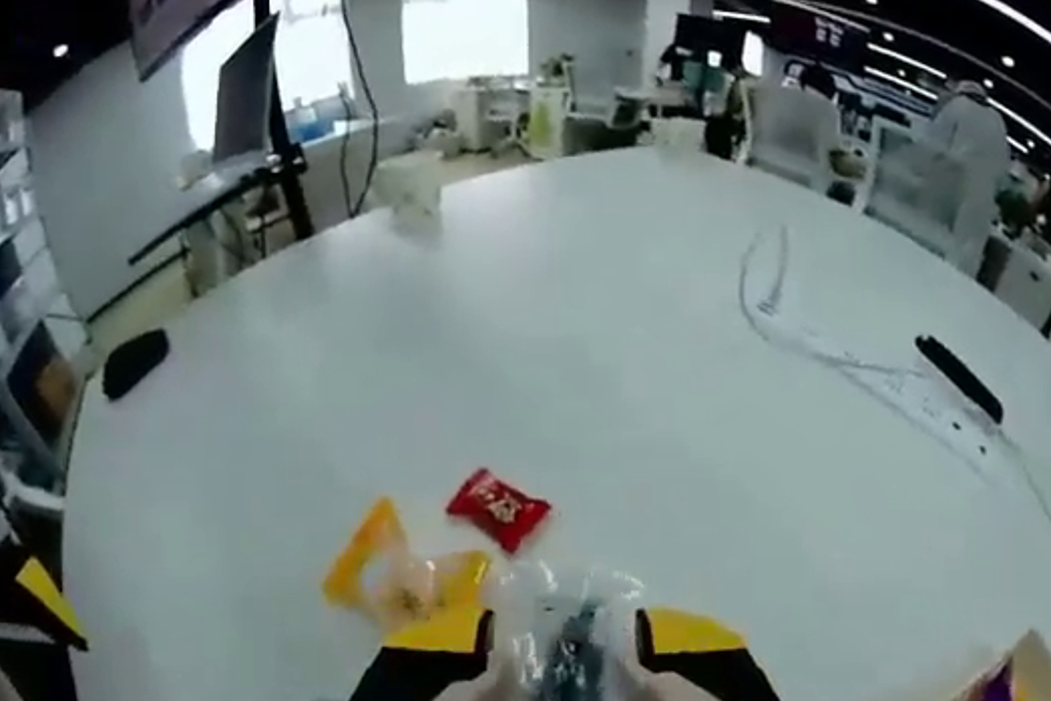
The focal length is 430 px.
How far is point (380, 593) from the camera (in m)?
0.14
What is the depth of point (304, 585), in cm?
16.1
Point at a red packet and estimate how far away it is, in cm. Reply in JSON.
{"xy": [499, 503], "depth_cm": 18.3}
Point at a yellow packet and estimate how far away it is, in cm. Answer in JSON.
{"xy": [398, 579], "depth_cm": 14.6}
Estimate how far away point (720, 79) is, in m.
2.63
